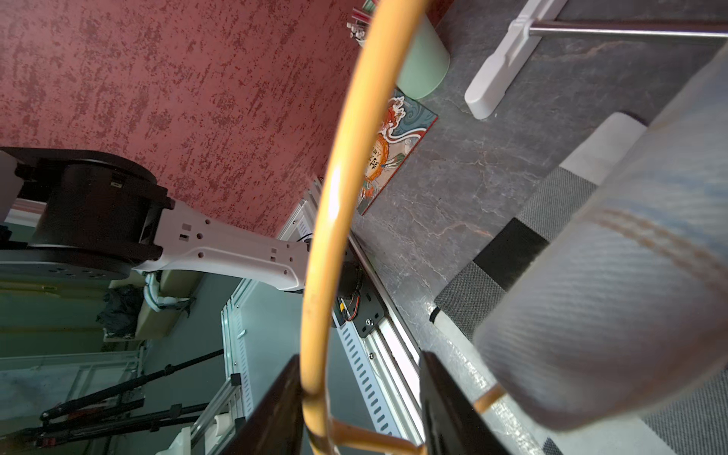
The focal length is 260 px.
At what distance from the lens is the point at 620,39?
0.31 m

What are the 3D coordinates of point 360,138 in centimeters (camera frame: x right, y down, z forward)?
(0.0, -1.4, 4.6)

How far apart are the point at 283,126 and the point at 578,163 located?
53.6cm

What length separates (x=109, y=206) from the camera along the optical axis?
8.36 inches

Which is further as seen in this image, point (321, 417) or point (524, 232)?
point (524, 232)

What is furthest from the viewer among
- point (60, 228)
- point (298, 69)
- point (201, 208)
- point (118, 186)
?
point (201, 208)

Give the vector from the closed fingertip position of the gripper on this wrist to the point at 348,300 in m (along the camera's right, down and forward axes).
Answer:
(-0.022, 0.086, 0.390)

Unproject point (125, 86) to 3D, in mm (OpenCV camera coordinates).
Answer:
(-398, -216, 433)

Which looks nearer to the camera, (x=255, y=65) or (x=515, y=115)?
(x=515, y=115)

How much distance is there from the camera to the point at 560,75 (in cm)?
34.8

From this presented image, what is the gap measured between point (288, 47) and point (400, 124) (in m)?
0.26

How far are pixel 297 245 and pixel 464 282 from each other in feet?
0.79

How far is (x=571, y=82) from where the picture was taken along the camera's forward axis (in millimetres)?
336

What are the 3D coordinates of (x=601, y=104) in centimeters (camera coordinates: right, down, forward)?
(29.3, -13.4, 30.9)

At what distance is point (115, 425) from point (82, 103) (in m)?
0.93

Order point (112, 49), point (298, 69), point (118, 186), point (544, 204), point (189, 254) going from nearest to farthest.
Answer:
point (118, 186), point (189, 254), point (544, 204), point (112, 49), point (298, 69)

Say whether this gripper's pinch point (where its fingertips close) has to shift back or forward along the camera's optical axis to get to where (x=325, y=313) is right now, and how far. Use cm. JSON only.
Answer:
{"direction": "back", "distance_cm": 3.4}

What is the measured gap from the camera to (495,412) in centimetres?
30.4

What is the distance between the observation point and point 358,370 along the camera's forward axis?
449 millimetres

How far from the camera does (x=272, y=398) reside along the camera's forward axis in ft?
0.21

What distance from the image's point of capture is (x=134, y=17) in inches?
15.42

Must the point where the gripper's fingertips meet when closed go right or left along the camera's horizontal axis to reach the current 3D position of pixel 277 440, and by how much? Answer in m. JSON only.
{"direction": "left", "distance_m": 0.020}

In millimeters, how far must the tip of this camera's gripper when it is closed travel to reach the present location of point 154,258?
233

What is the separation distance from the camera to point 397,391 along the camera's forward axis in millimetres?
394

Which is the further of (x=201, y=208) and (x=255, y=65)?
(x=201, y=208)

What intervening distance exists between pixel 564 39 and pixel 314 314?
19.31 inches

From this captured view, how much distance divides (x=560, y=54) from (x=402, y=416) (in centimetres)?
53.2
